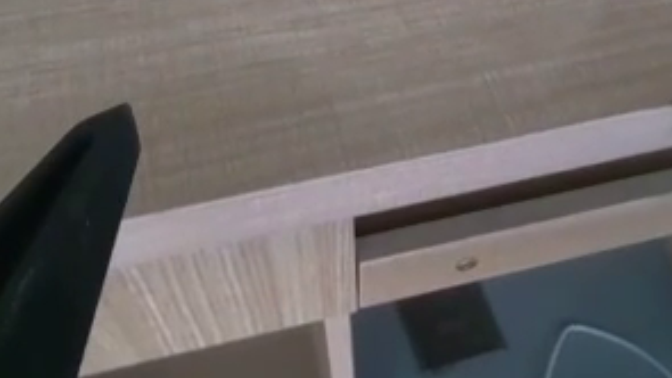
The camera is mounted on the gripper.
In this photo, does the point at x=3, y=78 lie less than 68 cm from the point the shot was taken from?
Yes.
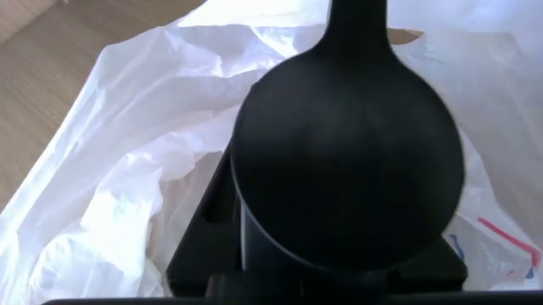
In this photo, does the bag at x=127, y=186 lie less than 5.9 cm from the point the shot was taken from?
No.
